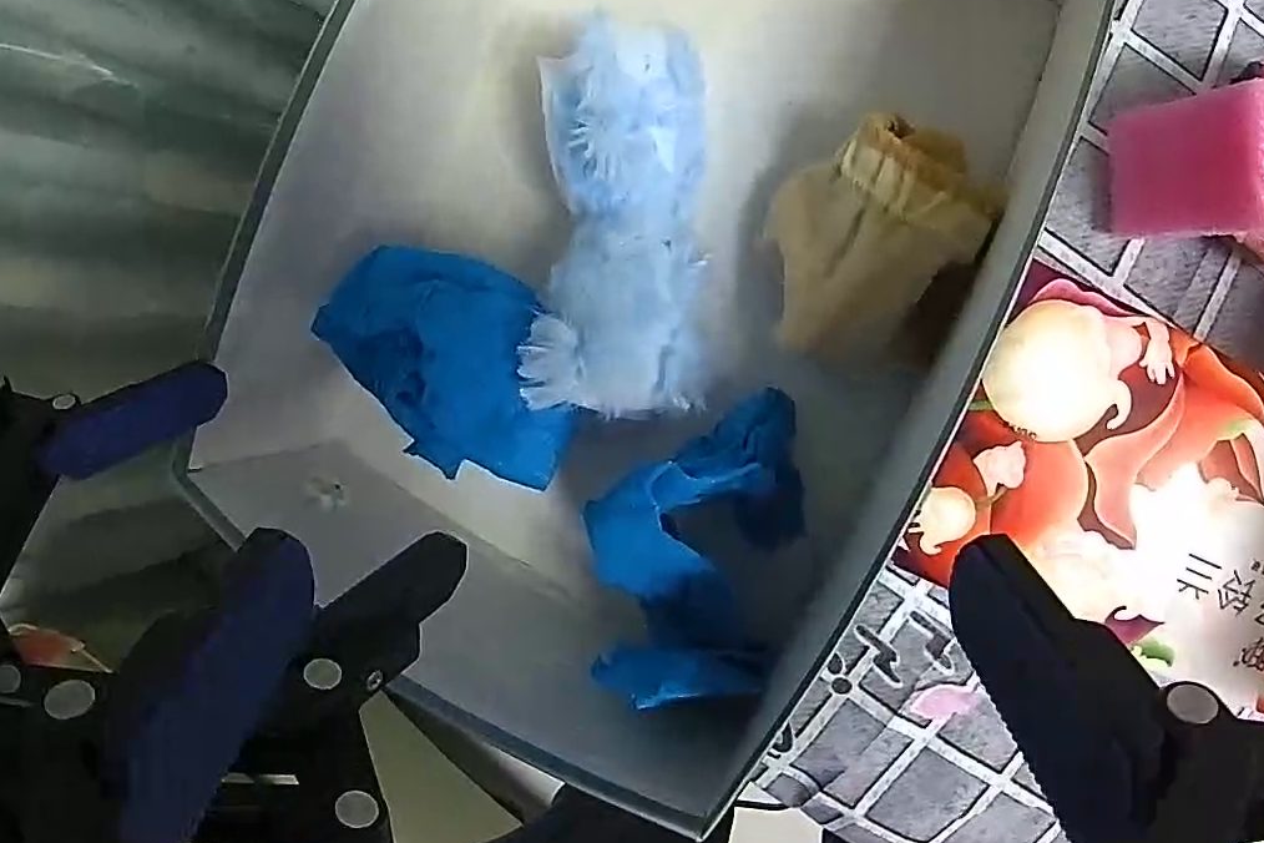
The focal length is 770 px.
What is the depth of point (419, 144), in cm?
27.7
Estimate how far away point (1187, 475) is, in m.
0.161
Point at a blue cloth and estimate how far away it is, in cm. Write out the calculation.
Pixel: (428, 332)
Edges: (374, 250), (554, 475)
Size in the image = sqrt((554 - 374)^2 + (475 - 250)^2) = 288 px
Real size: about 9.0 cm
Depth = focal length * real size / size in the image = 770 * 9.0 / 288 = 24.1 cm
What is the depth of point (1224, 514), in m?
0.156
